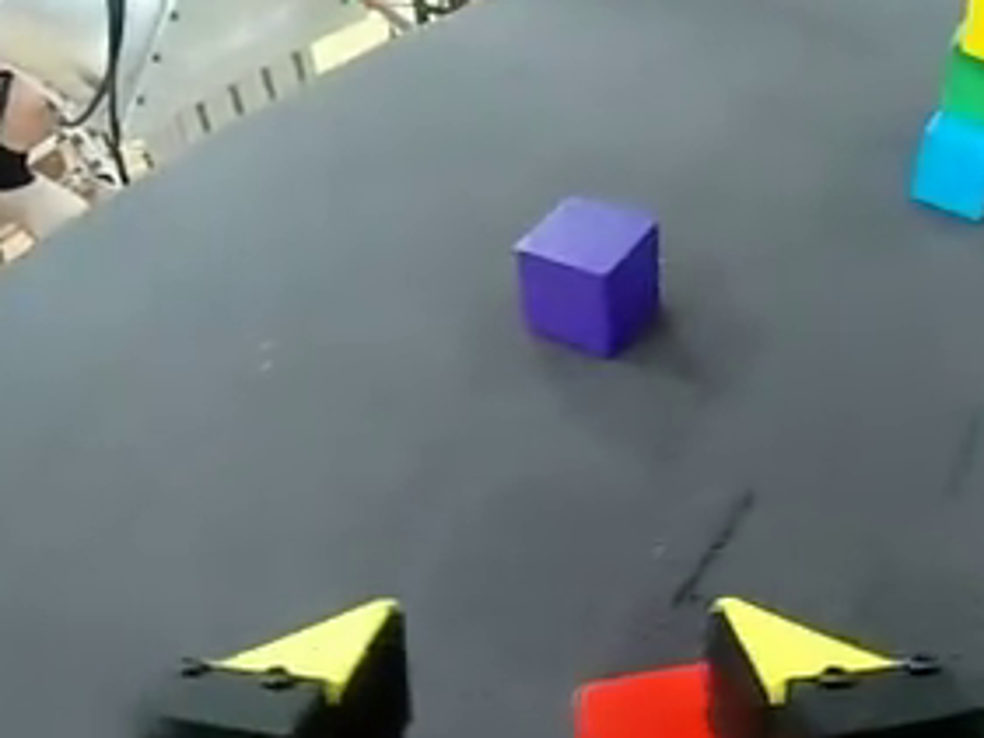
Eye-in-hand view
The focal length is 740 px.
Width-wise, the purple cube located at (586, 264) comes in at 38 millimetres.
